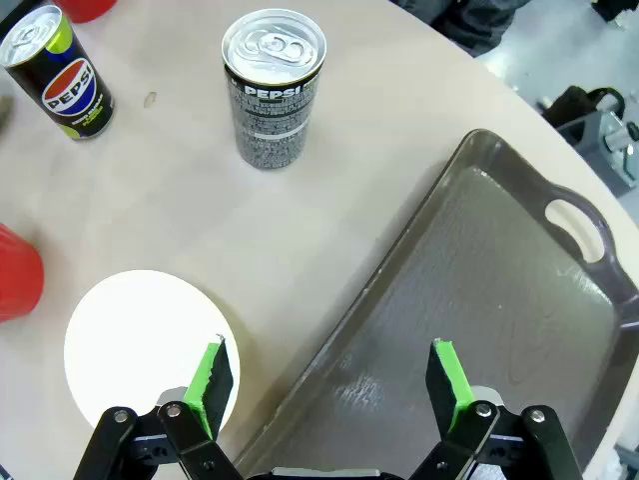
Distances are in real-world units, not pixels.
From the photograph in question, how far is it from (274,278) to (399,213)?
0.105 meters

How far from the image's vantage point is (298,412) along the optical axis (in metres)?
0.230

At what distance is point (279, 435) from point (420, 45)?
1.160 feet

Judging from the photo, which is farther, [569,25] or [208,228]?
[569,25]

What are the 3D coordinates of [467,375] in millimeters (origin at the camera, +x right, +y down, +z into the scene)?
(112, 97, 249)

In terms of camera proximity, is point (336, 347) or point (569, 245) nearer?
point (336, 347)

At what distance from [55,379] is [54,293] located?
68mm

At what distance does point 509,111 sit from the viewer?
0.300 meters

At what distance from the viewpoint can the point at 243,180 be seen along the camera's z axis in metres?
0.257

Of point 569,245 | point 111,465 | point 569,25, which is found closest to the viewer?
point 111,465

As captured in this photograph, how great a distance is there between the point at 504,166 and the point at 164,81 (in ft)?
0.964

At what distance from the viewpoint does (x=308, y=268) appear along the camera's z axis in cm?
25.1

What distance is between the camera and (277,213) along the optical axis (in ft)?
0.837

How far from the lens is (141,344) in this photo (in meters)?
0.186

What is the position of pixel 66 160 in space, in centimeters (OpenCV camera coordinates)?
(-21.1, -7.3, 24.2)

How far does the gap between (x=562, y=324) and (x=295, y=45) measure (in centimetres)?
30.1

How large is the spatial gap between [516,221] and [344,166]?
0.499ft

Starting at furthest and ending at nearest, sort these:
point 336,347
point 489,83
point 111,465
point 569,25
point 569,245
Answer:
point 569,25 > point 489,83 > point 569,245 > point 336,347 > point 111,465

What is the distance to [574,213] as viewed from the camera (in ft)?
0.932

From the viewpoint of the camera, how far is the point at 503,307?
0.855ft

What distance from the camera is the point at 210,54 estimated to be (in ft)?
0.892

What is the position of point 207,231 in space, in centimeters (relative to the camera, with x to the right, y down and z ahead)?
(-8.0, -1.2, 24.7)
